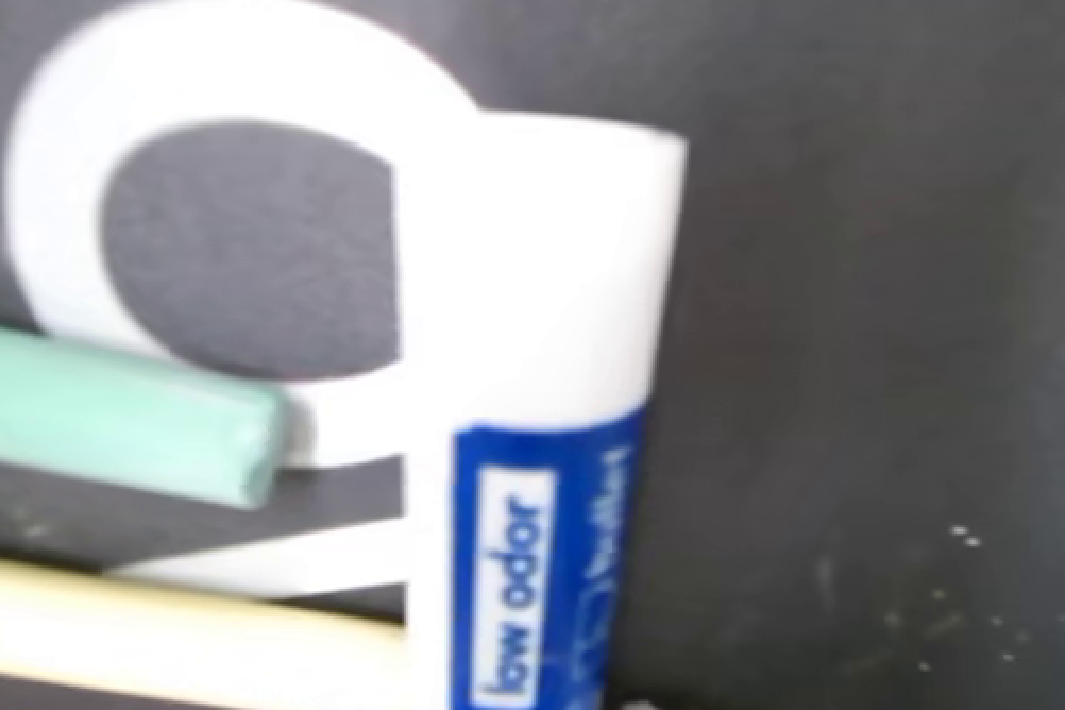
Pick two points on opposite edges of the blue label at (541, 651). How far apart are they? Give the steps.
True span: about 1.2 cm
Endpoints: (456, 650), (605, 653)
Apparent span = sqrt((605 - 456)^2 + (653 - 650)^2) = 149 px
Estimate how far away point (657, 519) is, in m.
0.073
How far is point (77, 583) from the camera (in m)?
0.067
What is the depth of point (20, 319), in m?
0.059
